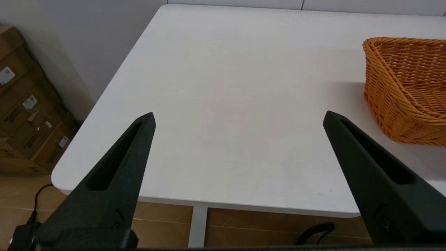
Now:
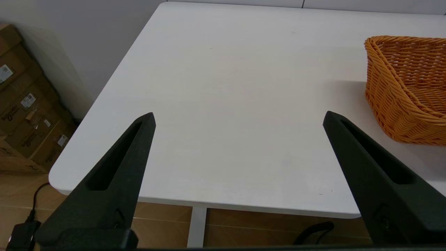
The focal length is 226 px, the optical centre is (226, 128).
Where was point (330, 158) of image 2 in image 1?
[329, 158]
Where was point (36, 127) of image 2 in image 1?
[37, 128]
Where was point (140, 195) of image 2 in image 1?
[142, 195]
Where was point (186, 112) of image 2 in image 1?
[186, 113]
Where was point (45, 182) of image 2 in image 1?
[47, 183]
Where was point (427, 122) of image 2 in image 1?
[424, 122]
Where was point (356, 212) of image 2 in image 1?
[356, 211]
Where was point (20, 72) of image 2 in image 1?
[22, 74]
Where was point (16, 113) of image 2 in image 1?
[18, 114]
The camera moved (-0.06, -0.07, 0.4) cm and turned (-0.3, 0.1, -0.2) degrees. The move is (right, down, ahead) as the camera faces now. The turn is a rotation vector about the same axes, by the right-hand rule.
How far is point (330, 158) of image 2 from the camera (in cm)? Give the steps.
Match in image 1: (329, 158)
Lens distortion: small
Corrected for the turn = (329, 158) rotated by (0.3, -0.1, 0.2) degrees = (328, 157)
Shift in x = 328 - 330 = -2 px, too small to triangulate
Estimated depth ≈ 31.9 cm
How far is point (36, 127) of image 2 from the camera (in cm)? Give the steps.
Match in image 1: (37, 128)
Lens distortion: small
Corrected for the turn = (37, 128) rotated by (0.3, -0.1, 0.2) degrees = (36, 126)
Shift in y = 126 - 127 = -1 px, too small to triangulate
Estimated depth ≈ 102.5 cm
